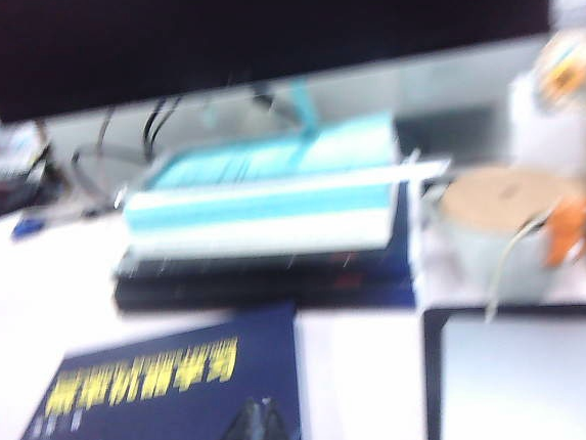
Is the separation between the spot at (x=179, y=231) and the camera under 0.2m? no
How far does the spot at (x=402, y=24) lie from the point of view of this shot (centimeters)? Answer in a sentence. Measured from the camera, the spot at (x=402, y=24) is 36.9cm away.
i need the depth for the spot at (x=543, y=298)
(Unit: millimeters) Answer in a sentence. The distance between the lens and the spot at (x=543, y=298) is 352mm.
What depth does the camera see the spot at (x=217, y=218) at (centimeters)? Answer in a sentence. Relative to the camera, the spot at (x=217, y=218) sits at a depth of 42.3cm.
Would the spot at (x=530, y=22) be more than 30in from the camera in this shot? no
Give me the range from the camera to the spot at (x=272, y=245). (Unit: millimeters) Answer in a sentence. The estimated depth of the spot at (x=272, y=245) from the camera is 412mm.
